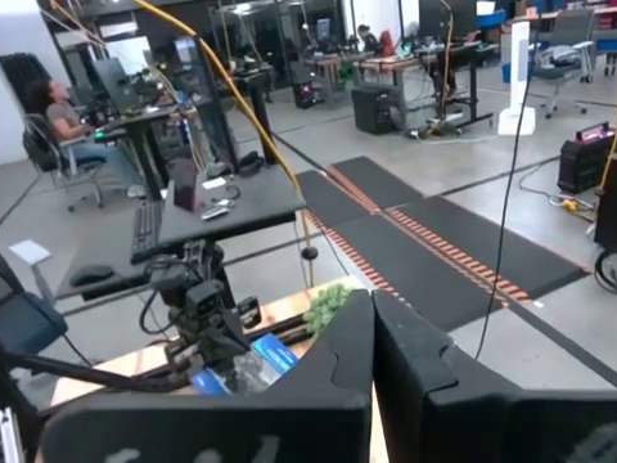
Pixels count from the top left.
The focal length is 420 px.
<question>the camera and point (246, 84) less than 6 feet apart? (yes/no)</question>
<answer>Yes.</answer>
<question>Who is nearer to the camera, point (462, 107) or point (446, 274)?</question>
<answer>point (446, 274)</answer>
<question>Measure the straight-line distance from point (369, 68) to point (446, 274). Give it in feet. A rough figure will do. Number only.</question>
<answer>12</answer>
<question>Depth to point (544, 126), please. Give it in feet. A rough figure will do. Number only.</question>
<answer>15</answer>
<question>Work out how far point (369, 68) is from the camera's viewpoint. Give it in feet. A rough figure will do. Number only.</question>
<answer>17</answer>
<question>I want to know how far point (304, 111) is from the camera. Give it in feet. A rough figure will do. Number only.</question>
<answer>22</answer>
